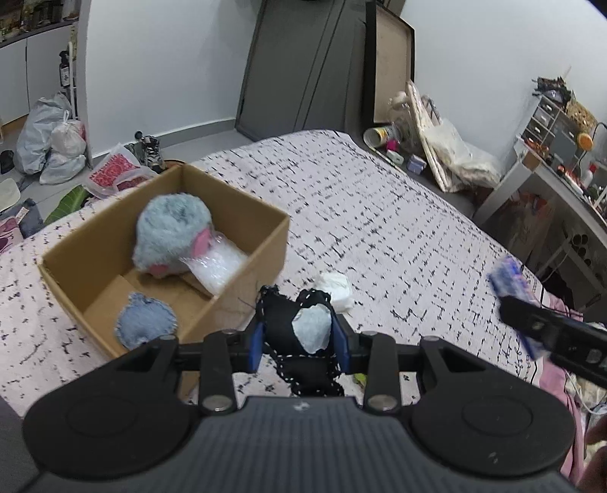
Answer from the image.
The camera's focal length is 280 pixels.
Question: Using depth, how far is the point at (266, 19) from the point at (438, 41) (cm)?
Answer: Approximately 92.9 cm.

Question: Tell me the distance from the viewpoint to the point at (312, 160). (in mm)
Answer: It's roughly 558 mm from the lens.

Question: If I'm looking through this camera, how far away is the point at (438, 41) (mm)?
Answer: Somewhere near 745 mm.

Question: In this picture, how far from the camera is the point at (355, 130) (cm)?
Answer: Roughly 79.2 cm from the viewpoint.

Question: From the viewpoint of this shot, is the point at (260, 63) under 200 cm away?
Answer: yes

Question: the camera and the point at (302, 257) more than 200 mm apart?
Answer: yes

